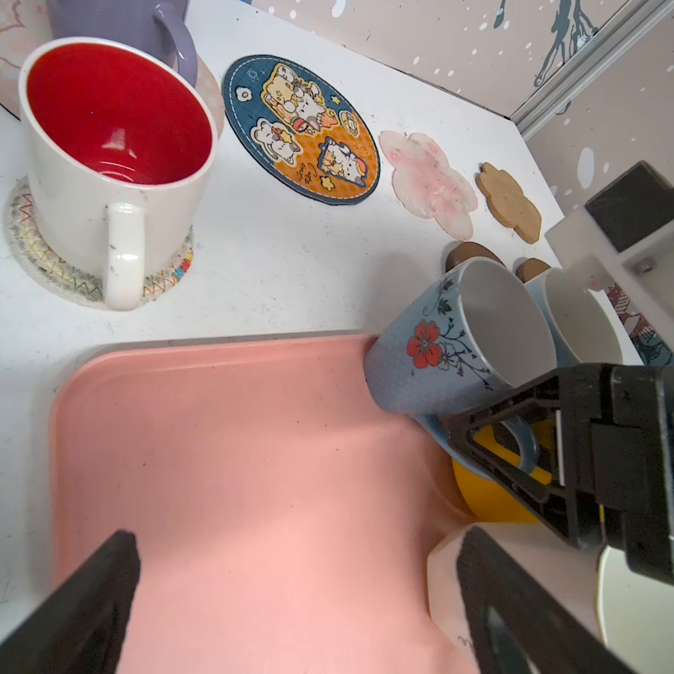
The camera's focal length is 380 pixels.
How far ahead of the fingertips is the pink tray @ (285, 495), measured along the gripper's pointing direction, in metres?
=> About 0.097 metres.
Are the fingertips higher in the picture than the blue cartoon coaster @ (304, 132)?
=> No.
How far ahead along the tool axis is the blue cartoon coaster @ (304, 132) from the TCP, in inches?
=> 14.2 inches.
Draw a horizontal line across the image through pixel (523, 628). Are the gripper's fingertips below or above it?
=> Above.
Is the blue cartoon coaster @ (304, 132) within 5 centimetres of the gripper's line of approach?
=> no
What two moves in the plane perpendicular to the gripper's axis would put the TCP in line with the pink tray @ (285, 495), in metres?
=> 0.006 metres to the left / 0.096 metres down.
